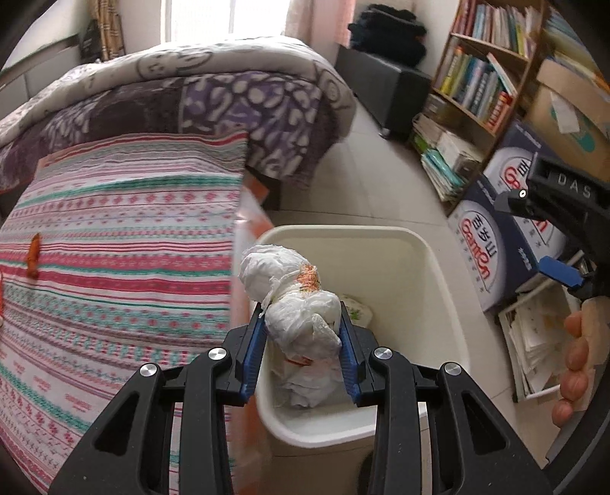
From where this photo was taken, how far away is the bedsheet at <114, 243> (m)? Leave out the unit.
0.217
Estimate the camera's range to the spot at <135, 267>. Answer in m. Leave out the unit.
0.206
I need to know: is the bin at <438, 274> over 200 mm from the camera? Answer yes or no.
yes
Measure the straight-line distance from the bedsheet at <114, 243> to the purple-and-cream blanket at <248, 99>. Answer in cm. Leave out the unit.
33.5
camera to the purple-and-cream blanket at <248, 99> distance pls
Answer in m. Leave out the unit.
0.363
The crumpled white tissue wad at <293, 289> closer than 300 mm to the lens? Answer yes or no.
yes
